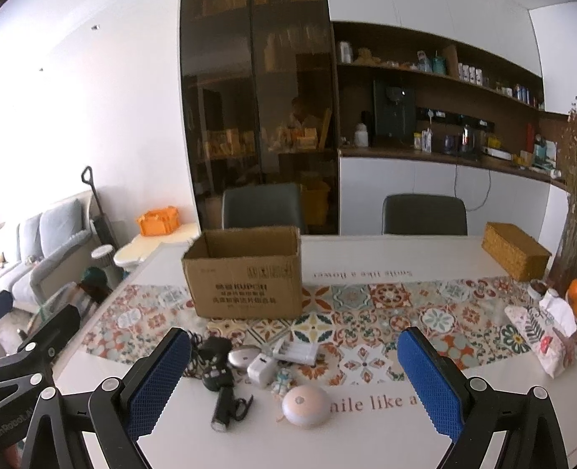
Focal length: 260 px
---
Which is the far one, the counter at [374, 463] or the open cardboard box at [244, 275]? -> The open cardboard box is the farther one.
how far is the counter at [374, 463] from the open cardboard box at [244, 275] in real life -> 38.5 centimeters or so.
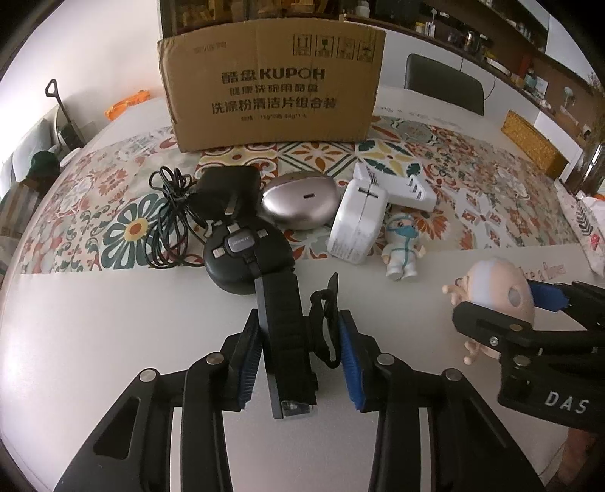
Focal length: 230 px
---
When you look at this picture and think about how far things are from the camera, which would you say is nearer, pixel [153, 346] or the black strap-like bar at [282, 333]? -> Looks like the black strap-like bar at [282, 333].
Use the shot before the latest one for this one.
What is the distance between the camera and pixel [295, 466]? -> It's 23.5 centimeters away.
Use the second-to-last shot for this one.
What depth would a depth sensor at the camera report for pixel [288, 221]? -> Estimated at 119.9 centimeters.
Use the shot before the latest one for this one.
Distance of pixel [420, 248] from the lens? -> Estimated at 77.3 centimeters.
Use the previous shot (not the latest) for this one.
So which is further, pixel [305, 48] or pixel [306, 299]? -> Pixel [305, 48] is more distant.
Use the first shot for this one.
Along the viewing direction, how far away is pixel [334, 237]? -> The camera is 88.5 centimeters from pixel [334, 237].
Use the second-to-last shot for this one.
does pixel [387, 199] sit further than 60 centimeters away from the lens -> Yes
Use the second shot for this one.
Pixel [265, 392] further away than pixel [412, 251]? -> No
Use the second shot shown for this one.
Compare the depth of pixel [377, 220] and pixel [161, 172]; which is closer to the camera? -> Pixel [377, 220] is the nearer one.
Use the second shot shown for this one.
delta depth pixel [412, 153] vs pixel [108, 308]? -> It's 12.9 centimeters deeper.
